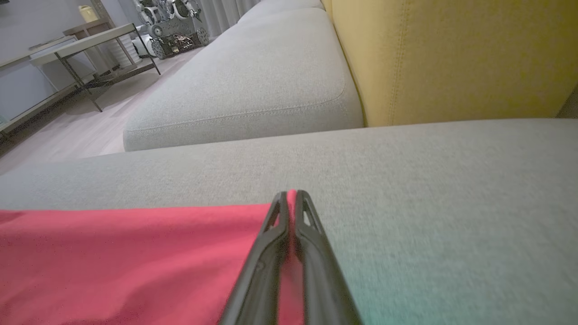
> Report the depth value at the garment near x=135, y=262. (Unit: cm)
~15.0 centimeters
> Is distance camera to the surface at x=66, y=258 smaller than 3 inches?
No
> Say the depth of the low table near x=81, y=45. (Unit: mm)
~1506 millimeters
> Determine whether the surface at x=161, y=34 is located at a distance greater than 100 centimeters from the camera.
Yes
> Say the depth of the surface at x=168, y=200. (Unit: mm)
~221 millimeters
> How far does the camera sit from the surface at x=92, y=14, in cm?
~220.3 centimeters
